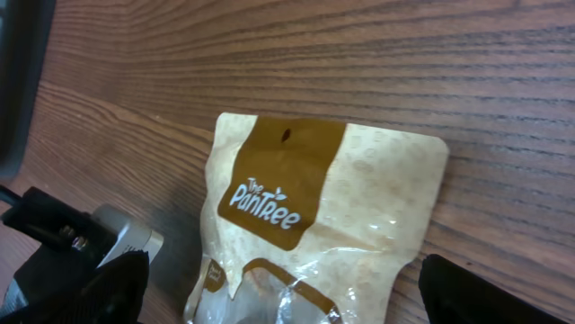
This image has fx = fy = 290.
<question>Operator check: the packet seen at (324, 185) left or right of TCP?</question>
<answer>Pretty sure it's right.</answer>
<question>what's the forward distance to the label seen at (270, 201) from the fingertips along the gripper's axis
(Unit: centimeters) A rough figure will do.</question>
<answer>7 cm from the fingertips.</answer>
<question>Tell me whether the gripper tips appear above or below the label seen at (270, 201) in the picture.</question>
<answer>In the picture, the gripper tips are below the label seen at (270, 201).</answer>
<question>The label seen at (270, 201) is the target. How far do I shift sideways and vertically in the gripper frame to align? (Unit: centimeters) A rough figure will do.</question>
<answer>The gripper should go 1 cm left and 2 cm down.</answer>
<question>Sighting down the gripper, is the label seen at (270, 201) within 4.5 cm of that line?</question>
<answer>yep</answer>
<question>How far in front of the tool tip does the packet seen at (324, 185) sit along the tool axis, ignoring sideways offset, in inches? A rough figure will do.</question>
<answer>Around 3 in forward.</answer>
